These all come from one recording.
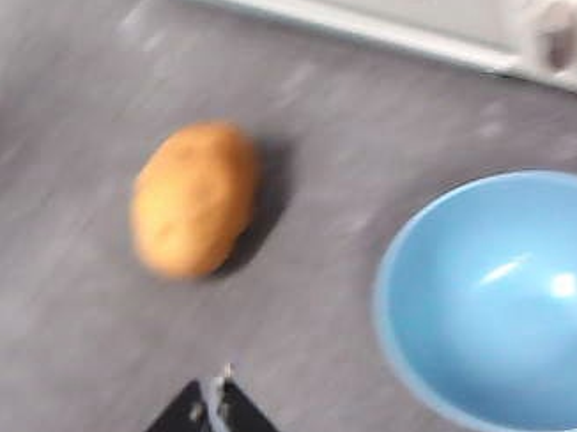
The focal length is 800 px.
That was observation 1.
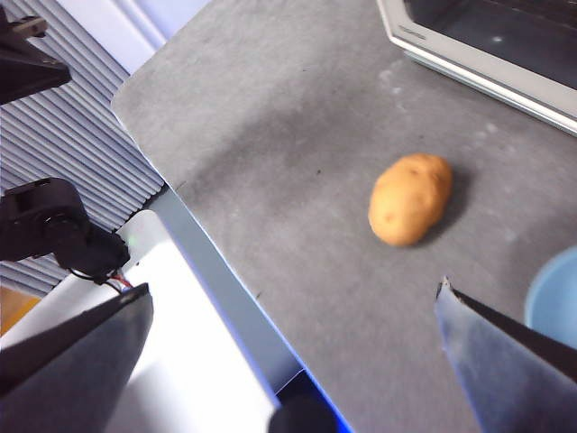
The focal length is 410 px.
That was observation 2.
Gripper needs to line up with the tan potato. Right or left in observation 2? Right
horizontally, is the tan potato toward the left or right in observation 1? Left
